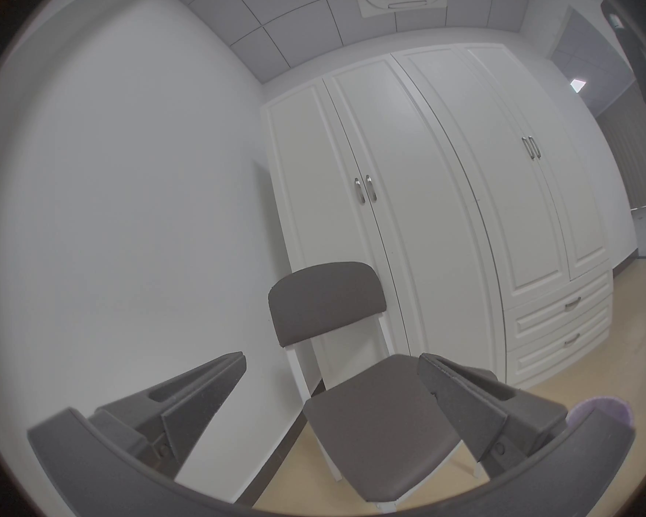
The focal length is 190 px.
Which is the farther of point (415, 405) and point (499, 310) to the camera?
point (499, 310)

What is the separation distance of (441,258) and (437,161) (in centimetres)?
37.8

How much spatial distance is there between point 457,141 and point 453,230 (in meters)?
0.376

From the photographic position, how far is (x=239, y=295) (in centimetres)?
77.7

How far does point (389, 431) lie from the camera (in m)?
0.267

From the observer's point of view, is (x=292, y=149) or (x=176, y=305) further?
(x=292, y=149)

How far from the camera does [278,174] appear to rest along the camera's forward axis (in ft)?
2.788

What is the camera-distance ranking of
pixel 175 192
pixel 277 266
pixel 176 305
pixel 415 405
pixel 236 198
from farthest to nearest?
pixel 277 266
pixel 236 198
pixel 175 192
pixel 176 305
pixel 415 405

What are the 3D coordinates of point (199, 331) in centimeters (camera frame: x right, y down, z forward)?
(-41.4, 24.0, 54.7)

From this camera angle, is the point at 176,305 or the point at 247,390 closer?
the point at 176,305

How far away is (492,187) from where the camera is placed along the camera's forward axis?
54.9cm

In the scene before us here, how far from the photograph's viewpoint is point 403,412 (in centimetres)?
30.7

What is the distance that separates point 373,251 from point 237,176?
2.776ft

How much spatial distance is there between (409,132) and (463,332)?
2.698 ft

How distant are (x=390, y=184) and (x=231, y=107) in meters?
1.234

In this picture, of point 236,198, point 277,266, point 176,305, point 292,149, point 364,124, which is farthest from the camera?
point 277,266

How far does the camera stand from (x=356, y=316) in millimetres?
580

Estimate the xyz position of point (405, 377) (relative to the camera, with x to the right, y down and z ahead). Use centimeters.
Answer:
(22.0, 32.0, 43.3)

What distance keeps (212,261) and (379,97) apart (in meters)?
1.011

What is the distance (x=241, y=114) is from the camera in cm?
114.8

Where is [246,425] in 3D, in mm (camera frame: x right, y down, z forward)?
(-293, 624, 542)

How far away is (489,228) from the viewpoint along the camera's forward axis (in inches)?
22.03

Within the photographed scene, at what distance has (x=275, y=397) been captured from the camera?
2.405ft
